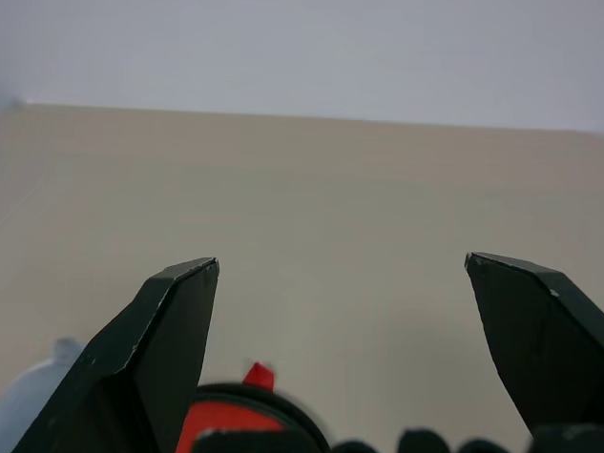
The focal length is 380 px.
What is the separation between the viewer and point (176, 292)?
7.4cm

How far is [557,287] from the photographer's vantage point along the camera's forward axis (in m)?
0.072

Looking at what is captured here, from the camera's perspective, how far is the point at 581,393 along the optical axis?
63 millimetres

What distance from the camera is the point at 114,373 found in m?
0.057

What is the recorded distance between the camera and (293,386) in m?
0.270

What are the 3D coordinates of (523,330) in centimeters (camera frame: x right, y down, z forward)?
(4.6, 2.2, 7.9)

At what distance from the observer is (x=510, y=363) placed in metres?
0.083

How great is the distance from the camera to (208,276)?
0.318ft

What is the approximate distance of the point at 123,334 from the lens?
0.063m

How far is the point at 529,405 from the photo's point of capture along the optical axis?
77mm

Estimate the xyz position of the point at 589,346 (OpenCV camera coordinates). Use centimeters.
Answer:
(4.9, 2.1, 6.4)
